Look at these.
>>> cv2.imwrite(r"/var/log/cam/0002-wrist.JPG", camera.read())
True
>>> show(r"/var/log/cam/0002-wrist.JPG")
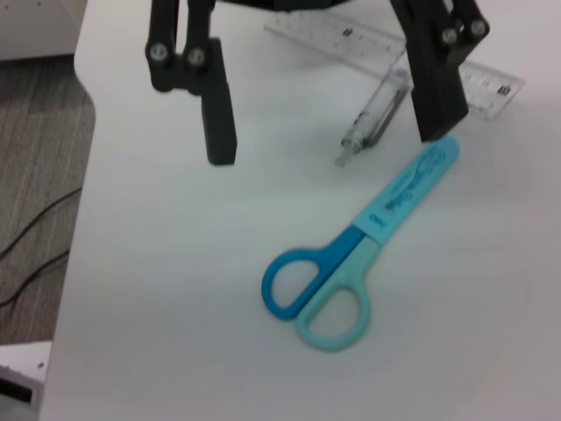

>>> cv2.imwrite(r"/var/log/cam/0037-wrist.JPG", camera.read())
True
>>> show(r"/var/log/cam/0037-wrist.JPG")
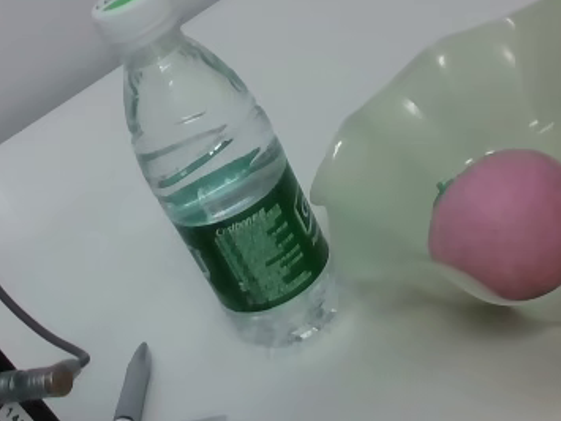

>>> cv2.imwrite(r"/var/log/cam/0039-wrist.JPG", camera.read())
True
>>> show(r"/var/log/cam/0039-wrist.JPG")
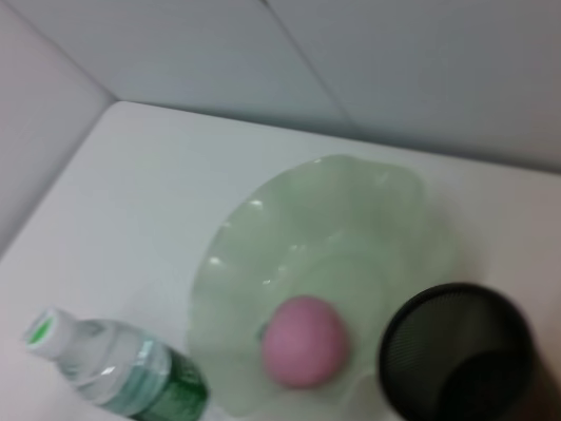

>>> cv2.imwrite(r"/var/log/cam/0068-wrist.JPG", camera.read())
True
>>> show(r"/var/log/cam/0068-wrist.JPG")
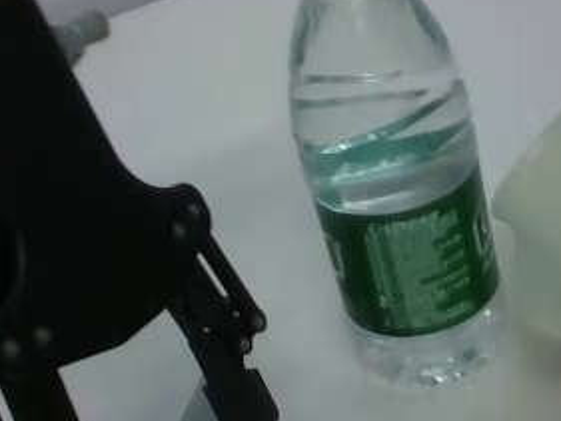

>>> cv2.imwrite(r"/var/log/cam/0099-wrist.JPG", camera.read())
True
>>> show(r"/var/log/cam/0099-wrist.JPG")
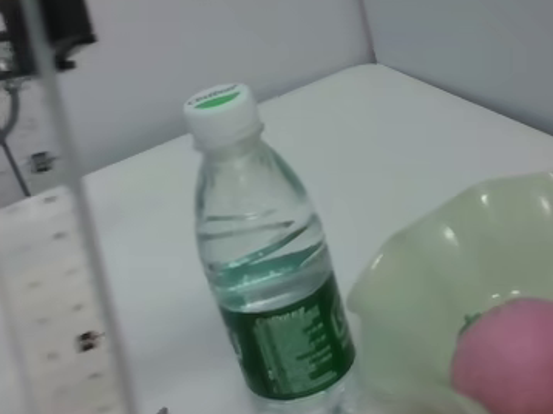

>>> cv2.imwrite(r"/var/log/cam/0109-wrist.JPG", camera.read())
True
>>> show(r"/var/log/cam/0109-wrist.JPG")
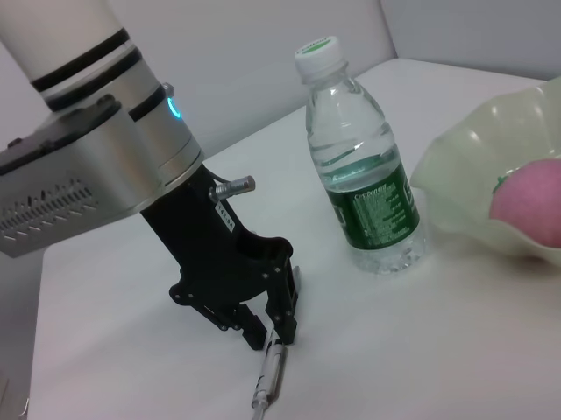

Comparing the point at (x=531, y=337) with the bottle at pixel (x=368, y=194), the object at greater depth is the bottle at pixel (x=368, y=194).
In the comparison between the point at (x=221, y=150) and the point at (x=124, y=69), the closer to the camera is the point at (x=124, y=69).
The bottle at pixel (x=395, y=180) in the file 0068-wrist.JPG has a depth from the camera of 0.391m.
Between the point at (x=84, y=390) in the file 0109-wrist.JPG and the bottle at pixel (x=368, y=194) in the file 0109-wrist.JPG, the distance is 0.284m.
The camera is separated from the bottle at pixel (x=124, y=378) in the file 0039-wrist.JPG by 0.437m.
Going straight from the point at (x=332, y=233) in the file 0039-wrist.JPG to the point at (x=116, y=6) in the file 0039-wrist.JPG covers 0.313m.
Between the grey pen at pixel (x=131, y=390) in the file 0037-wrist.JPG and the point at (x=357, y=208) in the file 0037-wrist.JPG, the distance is 0.140m.
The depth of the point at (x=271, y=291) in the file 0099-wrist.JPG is 0.426m.
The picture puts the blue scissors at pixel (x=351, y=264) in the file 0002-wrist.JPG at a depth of 0.239m.
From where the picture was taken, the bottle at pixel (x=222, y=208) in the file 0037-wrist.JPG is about 0.406m away.
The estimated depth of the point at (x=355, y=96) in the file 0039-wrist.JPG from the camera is 0.552m.
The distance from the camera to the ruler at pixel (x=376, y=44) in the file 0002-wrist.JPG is 0.304m.
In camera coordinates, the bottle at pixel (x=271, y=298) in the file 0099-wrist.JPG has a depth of 0.427m.
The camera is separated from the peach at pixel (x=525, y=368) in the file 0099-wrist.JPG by 0.398m.
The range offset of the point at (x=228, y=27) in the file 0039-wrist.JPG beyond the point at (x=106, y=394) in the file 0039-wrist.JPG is 0.121m.
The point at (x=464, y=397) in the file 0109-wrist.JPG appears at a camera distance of 0.298m.
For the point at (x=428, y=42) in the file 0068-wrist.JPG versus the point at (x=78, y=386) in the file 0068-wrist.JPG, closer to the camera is the point at (x=428, y=42) in the file 0068-wrist.JPG.
